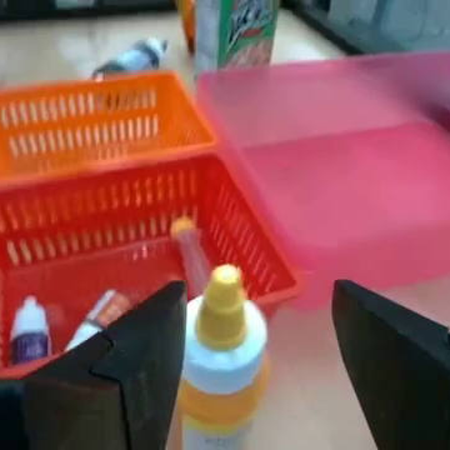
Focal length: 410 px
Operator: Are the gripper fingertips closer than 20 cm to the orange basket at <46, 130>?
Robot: no
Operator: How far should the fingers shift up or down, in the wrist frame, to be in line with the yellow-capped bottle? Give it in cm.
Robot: down by 1.9 cm
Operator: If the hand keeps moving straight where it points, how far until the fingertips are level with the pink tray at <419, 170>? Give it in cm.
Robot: approx. 24.1 cm
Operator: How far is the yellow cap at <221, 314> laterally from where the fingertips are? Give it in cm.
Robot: left by 1.0 cm
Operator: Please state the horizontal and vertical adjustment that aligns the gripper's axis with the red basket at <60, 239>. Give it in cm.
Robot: left by 10.9 cm and down by 3.8 cm
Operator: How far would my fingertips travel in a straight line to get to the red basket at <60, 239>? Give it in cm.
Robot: approx. 17.5 cm
